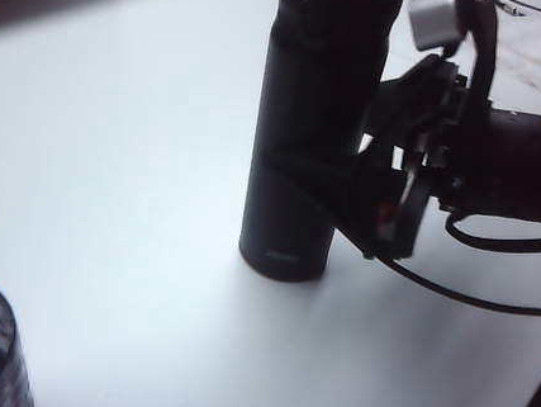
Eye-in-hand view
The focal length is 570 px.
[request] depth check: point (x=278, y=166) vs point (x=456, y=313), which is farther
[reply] Looks like point (x=456, y=313).
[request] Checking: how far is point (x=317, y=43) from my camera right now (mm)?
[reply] Estimated at 283 mm.
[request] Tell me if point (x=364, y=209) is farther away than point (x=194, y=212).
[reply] nope
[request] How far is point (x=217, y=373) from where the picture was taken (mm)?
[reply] Approximately 336 mm.
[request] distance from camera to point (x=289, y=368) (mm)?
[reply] It's roughly 345 mm from the lens.
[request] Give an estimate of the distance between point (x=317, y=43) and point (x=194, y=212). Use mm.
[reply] approx 192 mm
